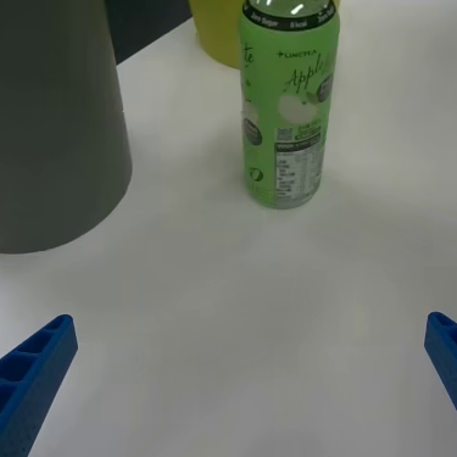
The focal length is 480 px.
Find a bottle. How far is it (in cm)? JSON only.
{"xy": [289, 35], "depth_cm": 26.9}
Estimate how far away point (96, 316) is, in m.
0.336
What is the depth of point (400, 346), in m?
0.318
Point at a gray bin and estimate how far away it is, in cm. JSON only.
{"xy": [45, 138], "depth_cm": 30.0}
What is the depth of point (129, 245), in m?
0.374
